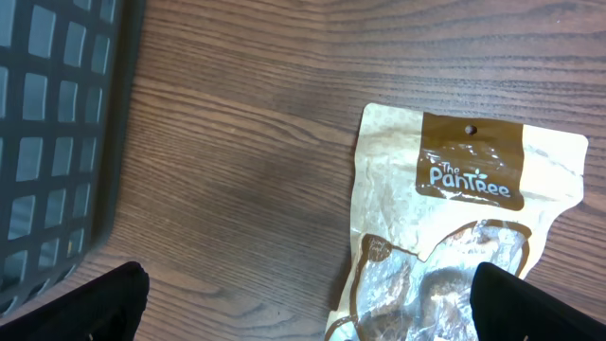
the tan-and-brown snack pouch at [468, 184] lateral displacement from the fingertips: Right 11.2 cm
the tan-and-brown snack pouch ahead of fingertips along the approach axis: 11.3 cm
